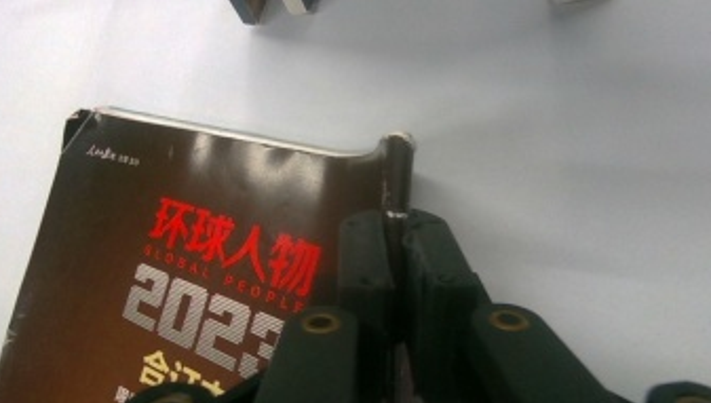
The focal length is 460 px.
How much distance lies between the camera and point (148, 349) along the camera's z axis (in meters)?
0.17

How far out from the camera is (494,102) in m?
0.14

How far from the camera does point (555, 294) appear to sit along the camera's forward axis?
11.7 centimetres

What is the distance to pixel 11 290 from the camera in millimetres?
214

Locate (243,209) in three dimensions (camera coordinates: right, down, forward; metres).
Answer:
(-0.040, 0.003, 0.162)

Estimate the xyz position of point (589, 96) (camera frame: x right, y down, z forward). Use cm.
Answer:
(6.3, -2.9, 12.6)

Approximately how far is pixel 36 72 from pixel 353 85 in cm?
20.0

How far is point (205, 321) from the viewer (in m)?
0.16

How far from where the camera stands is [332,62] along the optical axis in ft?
0.54

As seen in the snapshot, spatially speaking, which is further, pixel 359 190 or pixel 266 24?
pixel 266 24

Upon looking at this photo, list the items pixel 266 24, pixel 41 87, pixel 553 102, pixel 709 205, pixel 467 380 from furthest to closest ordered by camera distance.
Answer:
pixel 41 87
pixel 266 24
pixel 553 102
pixel 709 205
pixel 467 380

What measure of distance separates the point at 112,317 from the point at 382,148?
0.414 ft

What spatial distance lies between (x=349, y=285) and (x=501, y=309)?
0.03 metres

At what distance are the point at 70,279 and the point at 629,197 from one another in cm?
20.8

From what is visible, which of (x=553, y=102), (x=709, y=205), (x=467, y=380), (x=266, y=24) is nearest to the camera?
(x=467, y=380)

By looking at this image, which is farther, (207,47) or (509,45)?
(207,47)

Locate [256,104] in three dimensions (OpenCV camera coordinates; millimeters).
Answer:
(-38, -37, 176)

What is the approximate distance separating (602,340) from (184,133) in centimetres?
15.9

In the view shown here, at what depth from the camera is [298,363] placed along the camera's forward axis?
61 mm

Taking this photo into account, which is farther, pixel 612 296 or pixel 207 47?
pixel 207 47

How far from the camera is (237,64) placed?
0.18 metres

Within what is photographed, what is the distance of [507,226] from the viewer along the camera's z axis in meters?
0.13

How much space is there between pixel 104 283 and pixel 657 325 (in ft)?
0.62
